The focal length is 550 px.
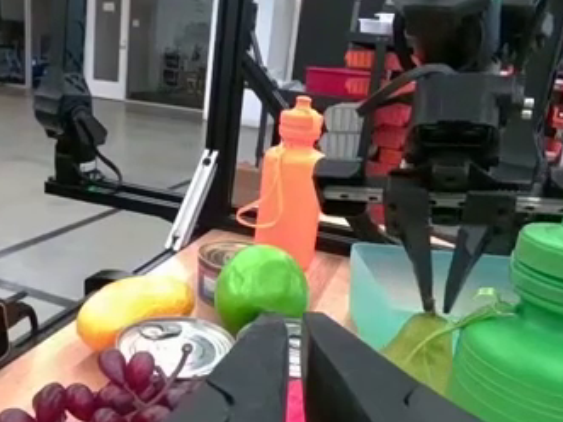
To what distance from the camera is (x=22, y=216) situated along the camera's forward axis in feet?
9.834

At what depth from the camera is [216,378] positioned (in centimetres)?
7.4

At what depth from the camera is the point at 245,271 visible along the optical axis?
448mm

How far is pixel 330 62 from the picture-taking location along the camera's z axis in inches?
145.36

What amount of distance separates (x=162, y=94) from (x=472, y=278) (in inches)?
204.10

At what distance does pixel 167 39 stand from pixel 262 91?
194.90 inches

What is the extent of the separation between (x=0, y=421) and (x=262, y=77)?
1.707ft

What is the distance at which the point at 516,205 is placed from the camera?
1.213ft

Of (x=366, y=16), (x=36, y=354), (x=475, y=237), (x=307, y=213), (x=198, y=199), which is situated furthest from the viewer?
(x=366, y=16)

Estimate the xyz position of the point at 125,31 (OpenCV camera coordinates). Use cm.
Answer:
(-152.6, -173.2, 529.8)

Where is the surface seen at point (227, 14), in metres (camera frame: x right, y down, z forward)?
(-0.069, -0.240, 0.683)

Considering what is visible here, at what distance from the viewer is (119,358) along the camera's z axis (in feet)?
1.077

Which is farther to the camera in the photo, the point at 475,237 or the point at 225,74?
the point at 225,74

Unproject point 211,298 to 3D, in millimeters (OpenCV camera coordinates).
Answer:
(-68, 84, 518)

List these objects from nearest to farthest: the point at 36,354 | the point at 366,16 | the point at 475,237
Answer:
1. the point at 475,237
2. the point at 36,354
3. the point at 366,16

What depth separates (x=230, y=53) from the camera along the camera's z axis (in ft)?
2.266

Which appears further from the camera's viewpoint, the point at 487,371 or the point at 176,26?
the point at 176,26

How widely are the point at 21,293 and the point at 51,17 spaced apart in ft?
5.546

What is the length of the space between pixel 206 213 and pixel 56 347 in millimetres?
345

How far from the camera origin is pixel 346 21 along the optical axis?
363.6 cm

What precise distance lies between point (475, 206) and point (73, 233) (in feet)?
9.219

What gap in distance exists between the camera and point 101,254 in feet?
8.666

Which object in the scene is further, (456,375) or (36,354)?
(36,354)
